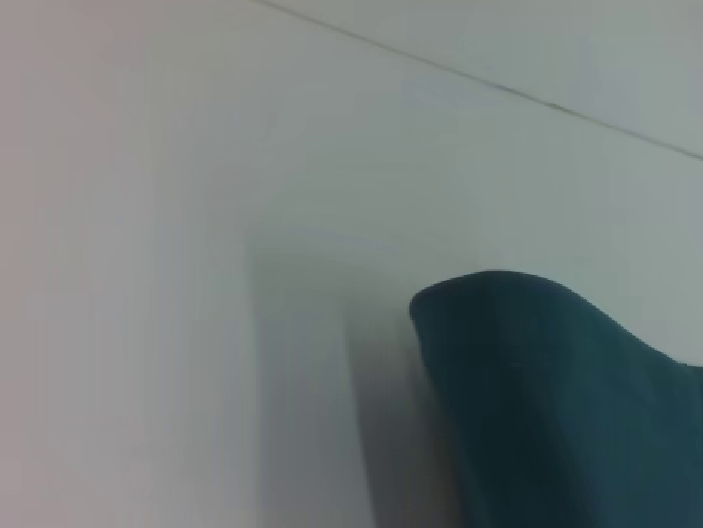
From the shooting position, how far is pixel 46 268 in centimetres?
22.9

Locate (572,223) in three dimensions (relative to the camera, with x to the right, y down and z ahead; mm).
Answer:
(89, -16, 362)

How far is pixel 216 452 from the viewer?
0.729ft

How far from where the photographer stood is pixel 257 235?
271 millimetres

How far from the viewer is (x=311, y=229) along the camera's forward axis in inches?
11.19

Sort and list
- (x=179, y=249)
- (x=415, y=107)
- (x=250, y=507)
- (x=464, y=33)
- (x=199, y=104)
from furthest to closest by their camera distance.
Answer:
(x=464, y=33), (x=415, y=107), (x=199, y=104), (x=179, y=249), (x=250, y=507)

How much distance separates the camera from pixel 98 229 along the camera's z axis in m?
0.24

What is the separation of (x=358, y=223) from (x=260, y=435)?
3.56 inches

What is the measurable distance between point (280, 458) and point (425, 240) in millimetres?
108

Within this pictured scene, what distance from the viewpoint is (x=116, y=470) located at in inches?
8.16

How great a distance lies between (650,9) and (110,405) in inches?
16.83

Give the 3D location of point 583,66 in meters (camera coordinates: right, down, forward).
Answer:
(0.113, -0.097, 0.444)

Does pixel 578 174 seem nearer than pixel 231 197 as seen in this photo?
No

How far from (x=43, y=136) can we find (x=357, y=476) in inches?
4.91

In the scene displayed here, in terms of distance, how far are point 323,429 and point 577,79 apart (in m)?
0.26

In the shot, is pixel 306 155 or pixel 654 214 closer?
pixel 306 155

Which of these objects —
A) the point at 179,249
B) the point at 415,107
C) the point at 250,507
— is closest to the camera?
the point at 250,507

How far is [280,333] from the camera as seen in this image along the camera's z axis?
25.3 centimetres

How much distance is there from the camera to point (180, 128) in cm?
28.0

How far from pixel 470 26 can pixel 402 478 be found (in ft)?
0.77

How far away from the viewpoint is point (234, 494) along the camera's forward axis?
0.22 meters

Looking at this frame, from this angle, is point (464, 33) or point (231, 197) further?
point (464, 33)

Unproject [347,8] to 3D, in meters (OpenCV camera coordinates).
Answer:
(-0.002, -0.101, 0.365)
